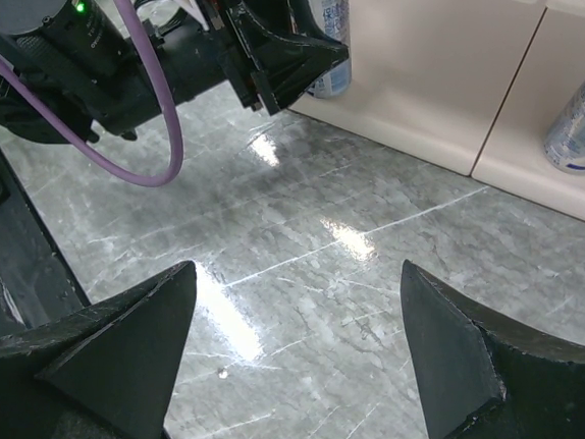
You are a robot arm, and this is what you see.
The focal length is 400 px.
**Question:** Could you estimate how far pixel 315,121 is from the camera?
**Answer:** 43.8 cm.

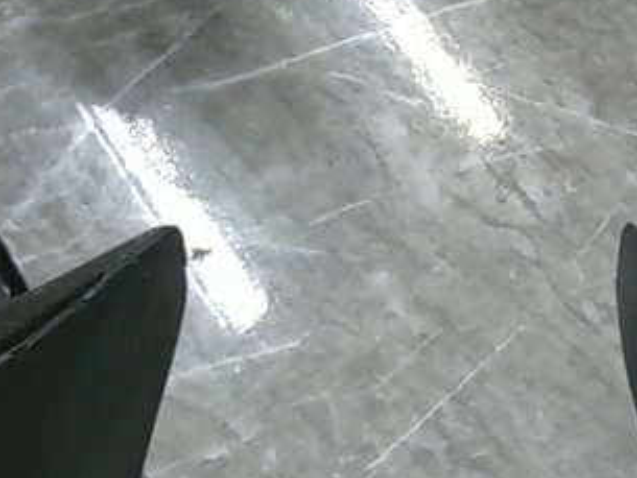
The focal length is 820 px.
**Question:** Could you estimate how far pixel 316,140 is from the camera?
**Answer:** 37.6 cm.

